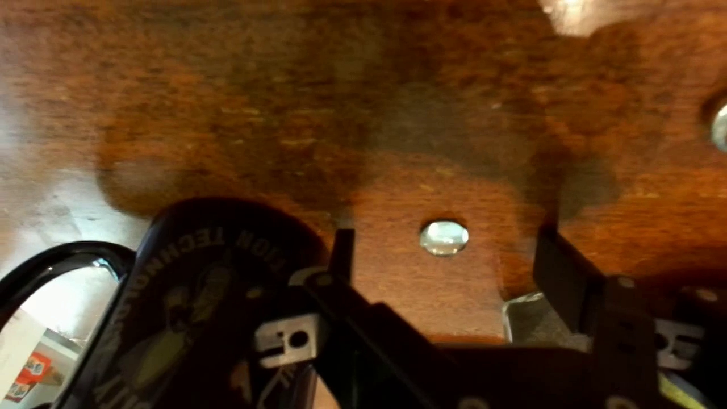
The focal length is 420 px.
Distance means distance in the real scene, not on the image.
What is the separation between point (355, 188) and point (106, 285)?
161mm

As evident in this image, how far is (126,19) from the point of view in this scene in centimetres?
10.7

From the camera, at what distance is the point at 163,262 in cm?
14.1

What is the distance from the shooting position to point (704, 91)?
111 mm

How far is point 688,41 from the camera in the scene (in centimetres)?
10.1

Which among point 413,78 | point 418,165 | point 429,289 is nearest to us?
point 413,78

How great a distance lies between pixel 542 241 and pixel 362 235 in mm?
70

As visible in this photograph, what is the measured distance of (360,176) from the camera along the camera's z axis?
5.70 inches

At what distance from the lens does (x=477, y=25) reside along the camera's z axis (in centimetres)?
10.2

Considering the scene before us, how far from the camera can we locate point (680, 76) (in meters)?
0.11

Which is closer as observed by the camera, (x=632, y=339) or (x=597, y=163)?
(x=632, y=339)

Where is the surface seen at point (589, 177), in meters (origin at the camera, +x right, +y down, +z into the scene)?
(0.073, -0.009, 0.137)

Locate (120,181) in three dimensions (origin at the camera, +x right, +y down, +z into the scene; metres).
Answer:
(-0.092, -0.009, 0.157)

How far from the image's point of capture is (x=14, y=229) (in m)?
0.19

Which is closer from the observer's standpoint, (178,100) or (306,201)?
(178,100)

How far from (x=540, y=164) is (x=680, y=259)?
8.4 cm

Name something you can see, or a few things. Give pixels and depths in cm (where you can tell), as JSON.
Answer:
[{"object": "dark mug", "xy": [210, 283], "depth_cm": 13.4}, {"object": "clear glass bead", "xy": [445, 238]}]

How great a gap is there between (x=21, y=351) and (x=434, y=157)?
1.65 meters
